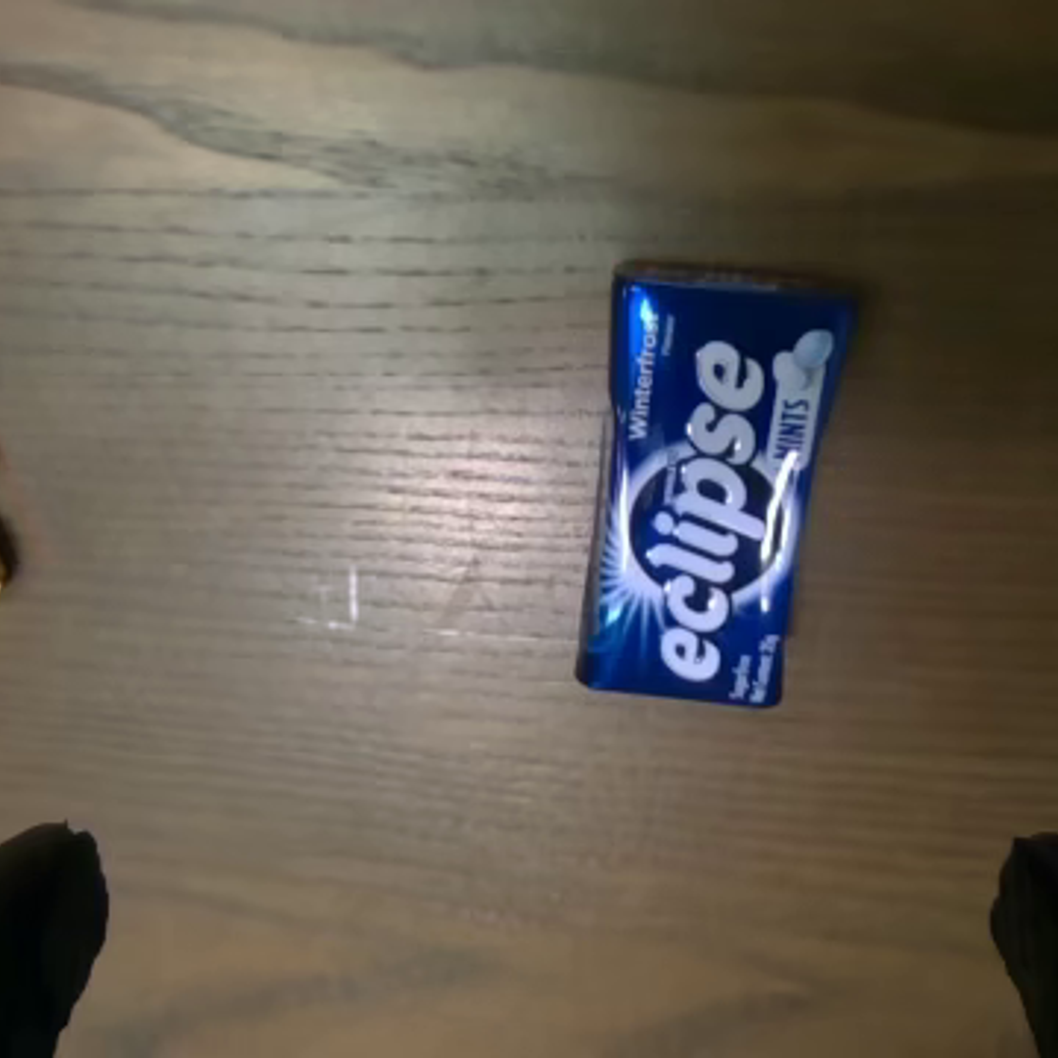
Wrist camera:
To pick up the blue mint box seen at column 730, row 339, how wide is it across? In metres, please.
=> 0.034 m
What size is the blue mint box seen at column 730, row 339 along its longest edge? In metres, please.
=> 0.076 m
